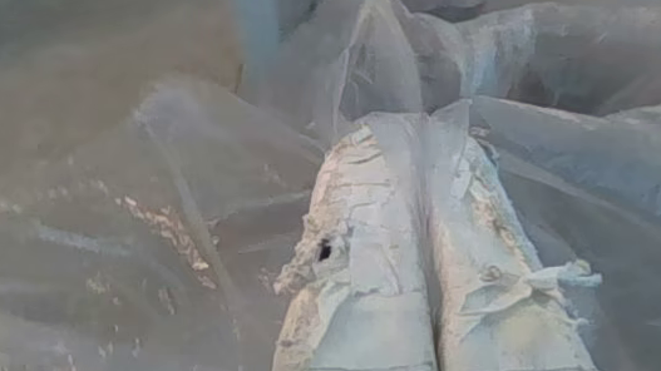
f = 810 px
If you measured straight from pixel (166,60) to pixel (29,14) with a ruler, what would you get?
approx 263 mm
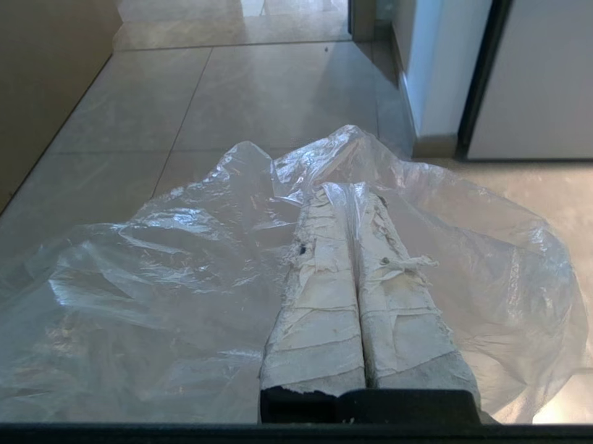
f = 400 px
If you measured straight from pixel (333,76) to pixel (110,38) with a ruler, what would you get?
approx 934 mm
